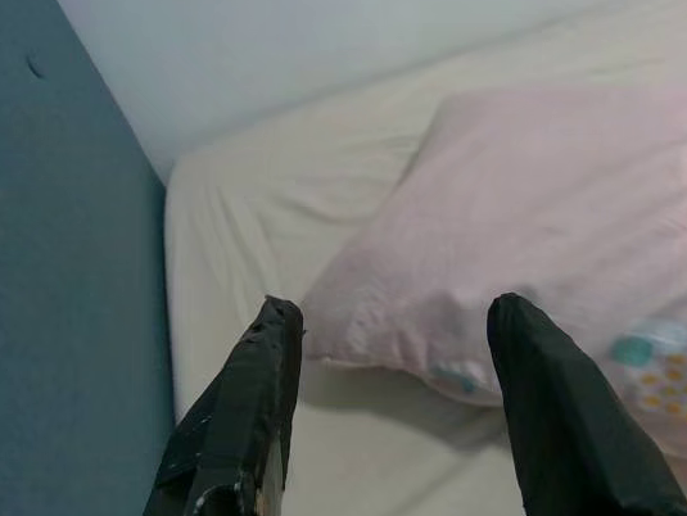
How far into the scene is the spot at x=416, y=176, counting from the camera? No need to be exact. 452 mm.
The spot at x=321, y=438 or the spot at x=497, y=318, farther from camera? The spot at x=321, y=438.
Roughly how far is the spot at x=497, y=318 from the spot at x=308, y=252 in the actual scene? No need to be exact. 549 mm.
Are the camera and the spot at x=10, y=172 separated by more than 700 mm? Nope.
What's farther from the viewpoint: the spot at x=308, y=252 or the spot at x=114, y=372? The spot at x=308, y=252.
